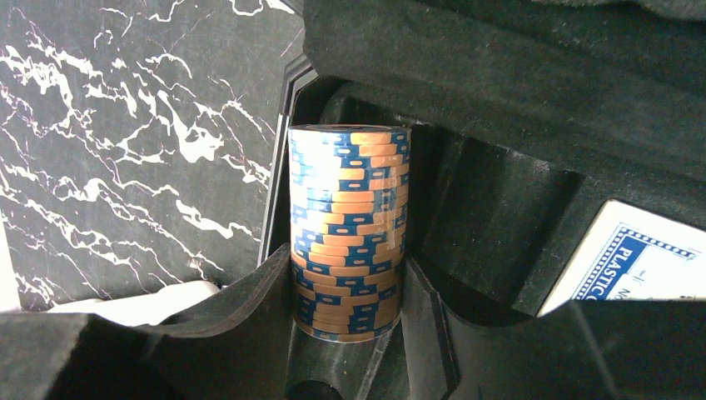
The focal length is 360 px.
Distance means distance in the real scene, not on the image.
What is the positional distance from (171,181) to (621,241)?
253 millimetres

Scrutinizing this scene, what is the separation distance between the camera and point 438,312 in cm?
8.2

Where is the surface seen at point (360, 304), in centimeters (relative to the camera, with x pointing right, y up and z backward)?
(0.2, -3.1, -11.2)

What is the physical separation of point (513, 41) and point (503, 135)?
3.2 centimetres

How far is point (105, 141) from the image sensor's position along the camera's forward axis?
270mm

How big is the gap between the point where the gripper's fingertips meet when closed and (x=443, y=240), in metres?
0.04

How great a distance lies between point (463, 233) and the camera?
155 mm

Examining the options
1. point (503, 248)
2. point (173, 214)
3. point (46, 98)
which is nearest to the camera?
point (503, 248)

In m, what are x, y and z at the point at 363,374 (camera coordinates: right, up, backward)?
(0.005, -0.095, -0.200)

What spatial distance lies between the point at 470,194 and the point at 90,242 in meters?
0.34

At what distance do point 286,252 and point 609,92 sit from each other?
0.337 ft

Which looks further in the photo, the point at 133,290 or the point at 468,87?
the point at 133,290

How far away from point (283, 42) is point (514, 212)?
134 millimetres

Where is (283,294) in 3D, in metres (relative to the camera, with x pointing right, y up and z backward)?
(-0.022, -0.028, -0.112)

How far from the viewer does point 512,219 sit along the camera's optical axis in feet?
0.47

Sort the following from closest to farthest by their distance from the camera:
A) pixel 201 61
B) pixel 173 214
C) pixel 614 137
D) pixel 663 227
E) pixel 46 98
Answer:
1. pixel 614 137
2. pixel 663 227
3. pixel 201 61
4. pixel 173 214
5. pixel 46 98

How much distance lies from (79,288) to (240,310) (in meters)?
0.39

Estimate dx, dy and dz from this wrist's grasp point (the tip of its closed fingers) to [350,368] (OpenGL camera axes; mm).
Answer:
(0, -77, -61)

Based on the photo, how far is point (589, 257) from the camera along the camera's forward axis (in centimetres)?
12.1

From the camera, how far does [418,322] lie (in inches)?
4.12

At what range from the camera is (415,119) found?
0.452ft

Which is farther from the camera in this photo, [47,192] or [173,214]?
[47,192]

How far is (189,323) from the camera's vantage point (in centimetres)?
6.8

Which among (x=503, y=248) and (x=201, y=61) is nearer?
(x=503, y=248)

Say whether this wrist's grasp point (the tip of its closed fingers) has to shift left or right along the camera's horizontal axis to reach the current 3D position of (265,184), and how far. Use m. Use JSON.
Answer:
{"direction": "left", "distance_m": 0.050}

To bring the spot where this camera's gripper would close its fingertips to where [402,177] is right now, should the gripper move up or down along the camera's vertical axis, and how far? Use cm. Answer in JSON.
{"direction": "up", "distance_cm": 2.7}

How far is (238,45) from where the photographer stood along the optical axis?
7.52 inches
